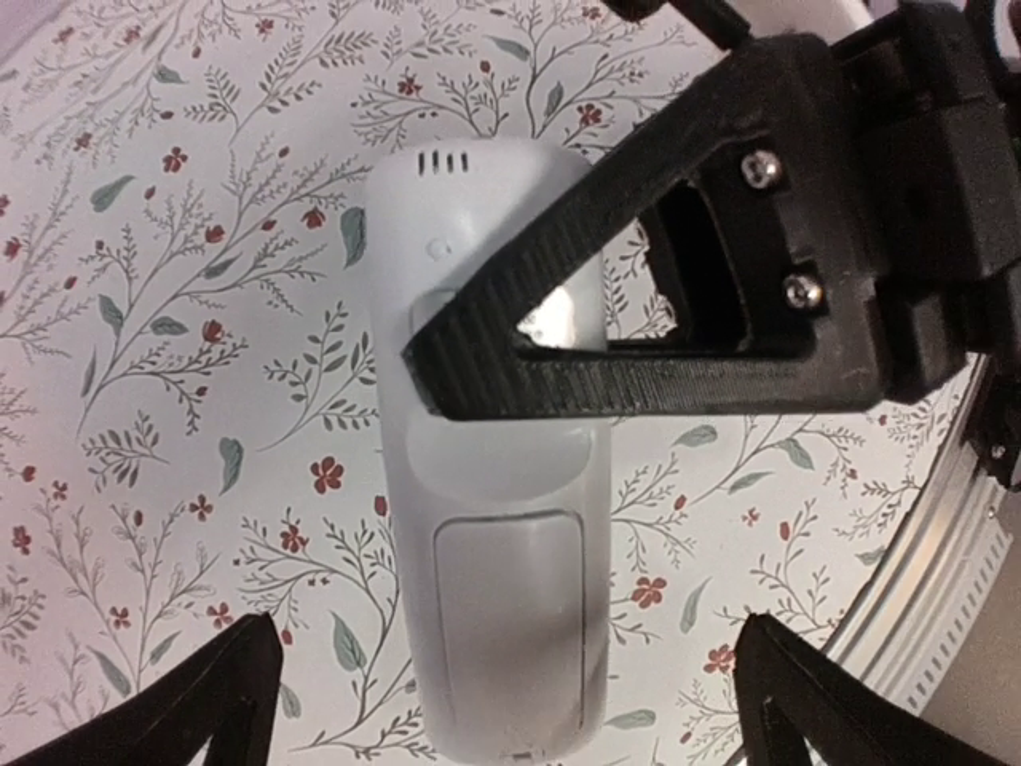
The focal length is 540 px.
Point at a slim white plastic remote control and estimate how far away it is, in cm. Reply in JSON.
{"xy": [498, 503], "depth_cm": 9.4}
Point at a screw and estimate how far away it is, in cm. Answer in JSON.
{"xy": [760, 166], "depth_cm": 7.5}
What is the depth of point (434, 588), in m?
0.097
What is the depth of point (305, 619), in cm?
23.2
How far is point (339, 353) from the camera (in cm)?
25.3
